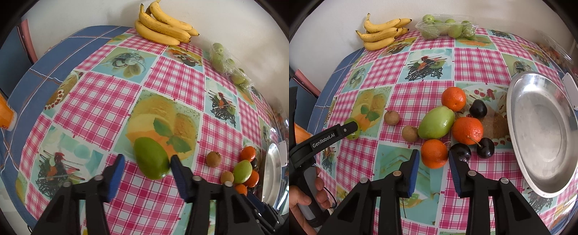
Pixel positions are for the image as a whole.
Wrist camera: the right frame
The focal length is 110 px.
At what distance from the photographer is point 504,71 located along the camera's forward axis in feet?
0.608

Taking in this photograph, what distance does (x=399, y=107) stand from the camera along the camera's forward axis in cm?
19.7

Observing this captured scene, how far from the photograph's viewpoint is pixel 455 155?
0.337 ft

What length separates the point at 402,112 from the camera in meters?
0.192

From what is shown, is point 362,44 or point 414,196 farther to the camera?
point 362,44

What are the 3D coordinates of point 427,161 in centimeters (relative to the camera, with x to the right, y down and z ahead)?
(-0.6, 4.3, 12.6)

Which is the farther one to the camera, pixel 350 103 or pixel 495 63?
pixel 350 103

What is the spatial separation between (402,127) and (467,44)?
0.888 ft

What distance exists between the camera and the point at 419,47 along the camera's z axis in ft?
0.856

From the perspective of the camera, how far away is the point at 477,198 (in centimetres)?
5.1

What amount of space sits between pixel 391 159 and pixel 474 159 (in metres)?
0.126

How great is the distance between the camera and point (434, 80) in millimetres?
204

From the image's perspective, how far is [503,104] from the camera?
0.161 metres

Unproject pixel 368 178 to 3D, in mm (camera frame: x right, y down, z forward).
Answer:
(-115, 95, 156)

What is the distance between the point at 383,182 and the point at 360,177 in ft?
0.493

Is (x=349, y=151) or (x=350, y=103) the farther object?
(x=350, y=103)

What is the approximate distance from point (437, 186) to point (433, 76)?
0.637 ft
